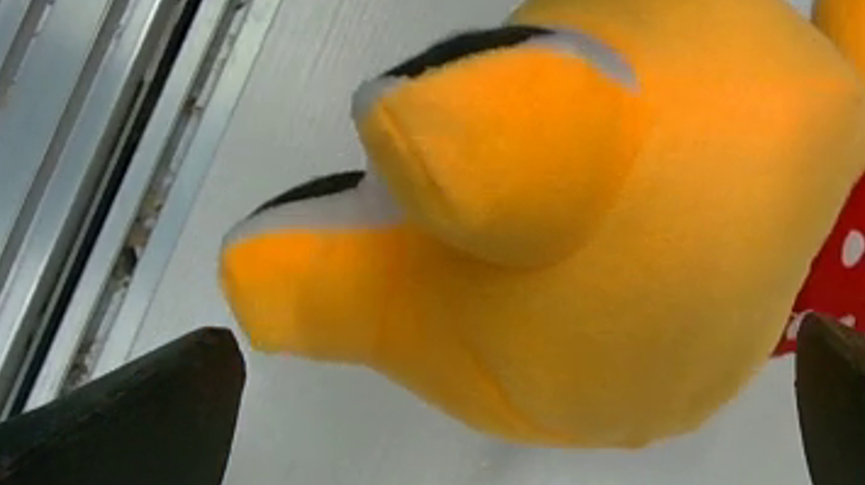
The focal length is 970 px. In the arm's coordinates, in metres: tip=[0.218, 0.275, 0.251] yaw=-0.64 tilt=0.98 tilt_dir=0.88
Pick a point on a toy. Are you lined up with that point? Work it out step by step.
Toy: at (595, 203)
Where the gripper would land, going straight down: (514, 345)
Error right in the picture ≈ 0.011 m
Error up in the picture ≈ 0.020 m
Picture right, in the arm's axes = (cos(yaw), sin(yaw)) = (cos(-0.64), sin(-0.64)) = (0.802, -0.597)
Picture up, in the arm's axes = (-sin(yaw), cos(yaw)) = (0.597, 0.802)
Move = error right × picture right + error up × picture up = 0.011 × (0.802, -0.597) + 0.020 × (0.597, 0.802) = (0.021, 0.009) m
Goal = tip + move = (0.218, 0.275) + (0.021, 0.009) = (0.239, 0.284) m
Distance to move = √(0.021² + 0.009²) = 0.023 m
Lined up (within 0.02 m)? 0.023 ≥ 0.02, so no
